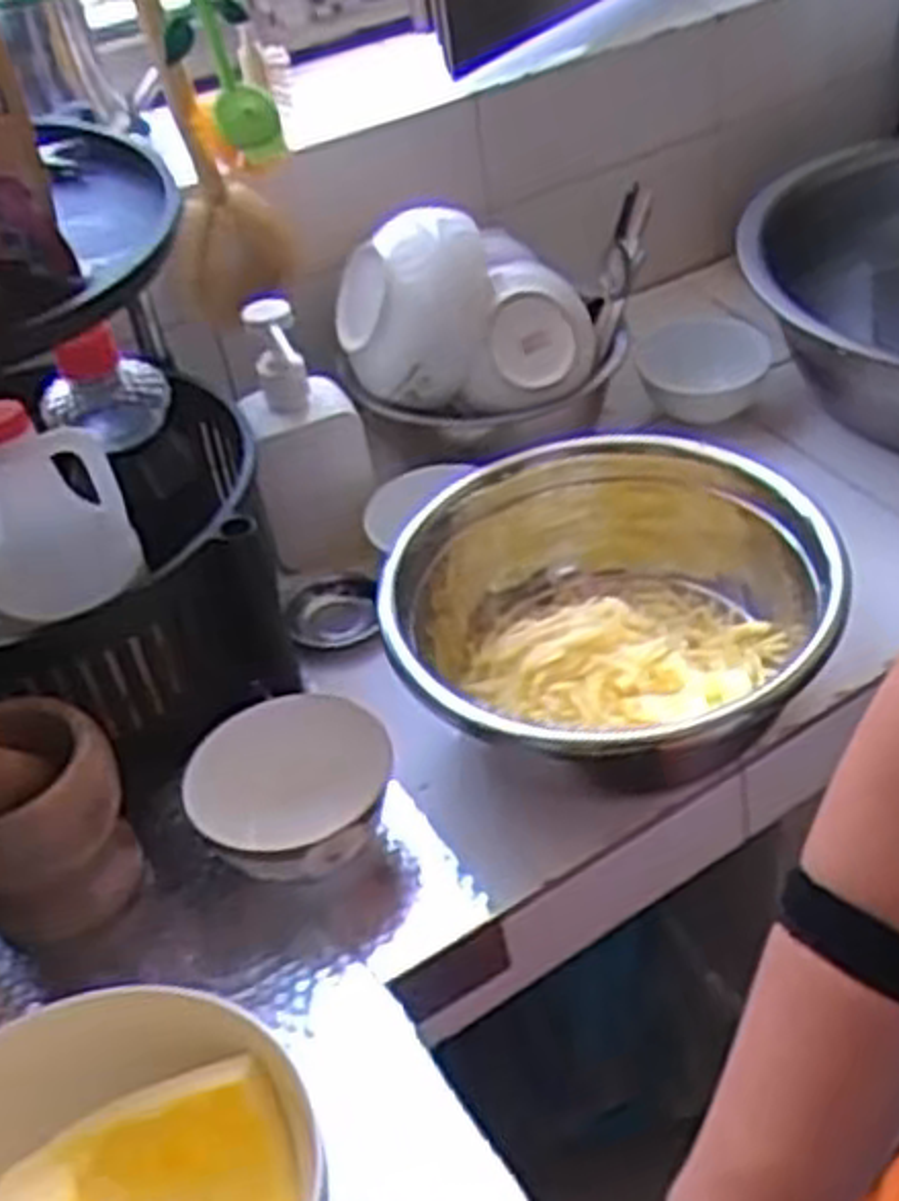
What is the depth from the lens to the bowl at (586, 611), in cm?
80.2
